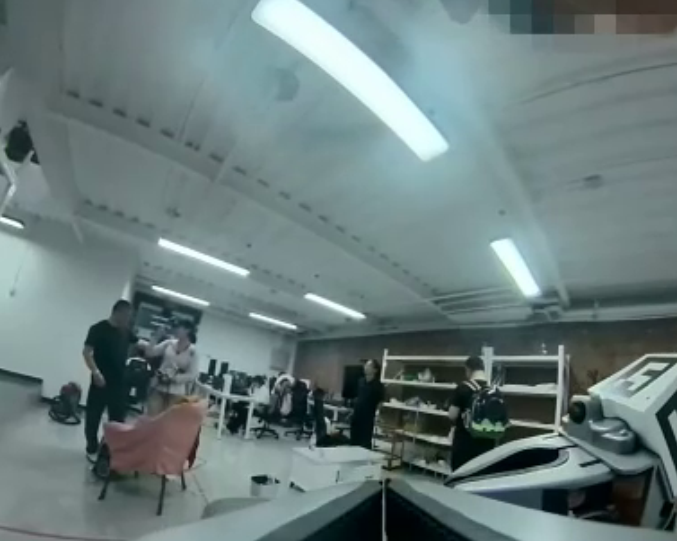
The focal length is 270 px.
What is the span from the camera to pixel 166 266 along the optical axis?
16.897 feet

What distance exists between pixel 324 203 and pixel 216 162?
112.1cm

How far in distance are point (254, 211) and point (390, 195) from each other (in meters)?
1.611

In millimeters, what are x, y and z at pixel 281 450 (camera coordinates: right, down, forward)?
(-1025, 2801, 3745)

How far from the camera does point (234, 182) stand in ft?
8.700

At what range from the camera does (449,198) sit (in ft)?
7.977

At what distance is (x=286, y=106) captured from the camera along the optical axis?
1.986 metres

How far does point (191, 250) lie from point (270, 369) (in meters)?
2.800

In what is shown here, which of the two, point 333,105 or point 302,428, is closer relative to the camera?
point 333,105

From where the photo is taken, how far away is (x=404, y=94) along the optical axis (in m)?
1.327

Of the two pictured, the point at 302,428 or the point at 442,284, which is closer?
the point at 442,284

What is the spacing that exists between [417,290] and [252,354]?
3.335 metres

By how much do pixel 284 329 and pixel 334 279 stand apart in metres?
1.723

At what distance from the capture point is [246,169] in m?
2.686

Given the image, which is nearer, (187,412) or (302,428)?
(187,412)

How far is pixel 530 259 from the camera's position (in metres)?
2.836

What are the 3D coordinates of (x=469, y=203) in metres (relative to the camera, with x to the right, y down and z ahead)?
(1.191, -0.670, 2.418)

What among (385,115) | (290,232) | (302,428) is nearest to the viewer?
(385,115)

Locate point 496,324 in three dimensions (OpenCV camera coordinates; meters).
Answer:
(2.593, 0.794, 3.955)

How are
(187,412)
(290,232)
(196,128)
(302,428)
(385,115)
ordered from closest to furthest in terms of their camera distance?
1. (385,115)
2. (187,412)
3. (196,128)
4. (290,232)
5. (302,428)

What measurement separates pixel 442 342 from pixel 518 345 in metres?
1.349

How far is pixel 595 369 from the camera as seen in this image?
8.329 ft

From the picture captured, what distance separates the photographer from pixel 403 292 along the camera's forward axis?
4.531 metres
